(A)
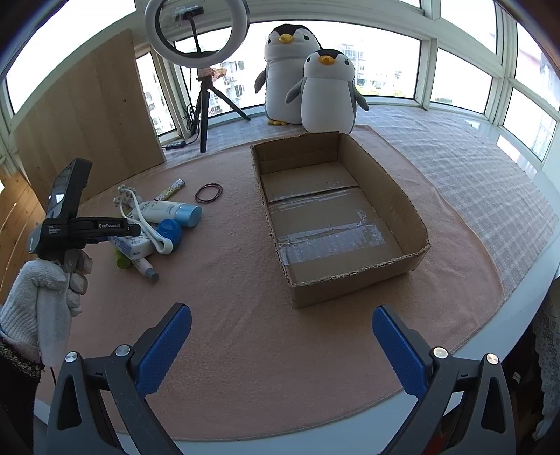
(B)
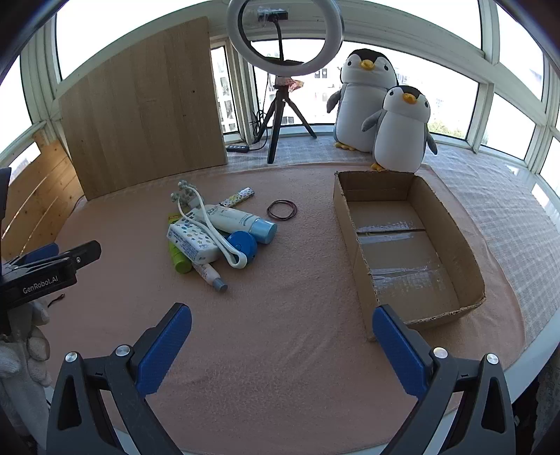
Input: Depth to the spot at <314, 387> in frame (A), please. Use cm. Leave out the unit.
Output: 18.1
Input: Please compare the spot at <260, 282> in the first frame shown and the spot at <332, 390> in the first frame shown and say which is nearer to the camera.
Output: spot at <332, 390> in the first frame shown
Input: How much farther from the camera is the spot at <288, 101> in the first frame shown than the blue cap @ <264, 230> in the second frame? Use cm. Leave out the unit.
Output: 8.8
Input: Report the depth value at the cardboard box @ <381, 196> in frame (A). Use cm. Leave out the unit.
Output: 28.4
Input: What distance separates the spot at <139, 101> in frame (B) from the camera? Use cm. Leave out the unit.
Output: 37.2
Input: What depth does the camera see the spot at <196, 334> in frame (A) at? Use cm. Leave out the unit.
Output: 22.4
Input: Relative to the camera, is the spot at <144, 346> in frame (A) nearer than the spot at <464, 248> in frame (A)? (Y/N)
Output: Y.
